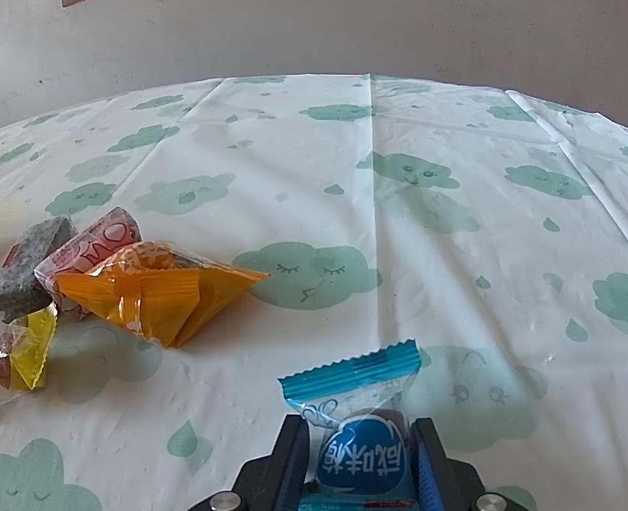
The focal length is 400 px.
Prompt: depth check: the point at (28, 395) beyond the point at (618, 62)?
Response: Nope

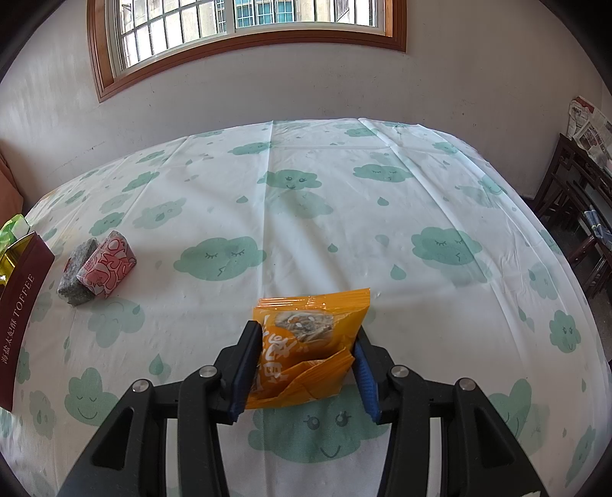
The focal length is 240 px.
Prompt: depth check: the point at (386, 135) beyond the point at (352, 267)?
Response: Yep

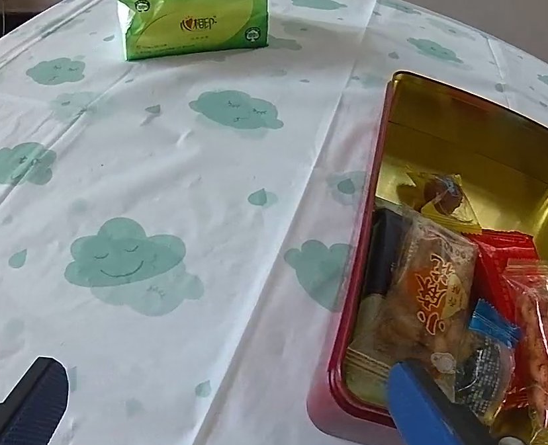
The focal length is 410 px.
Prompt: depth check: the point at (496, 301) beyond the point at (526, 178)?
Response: Nope

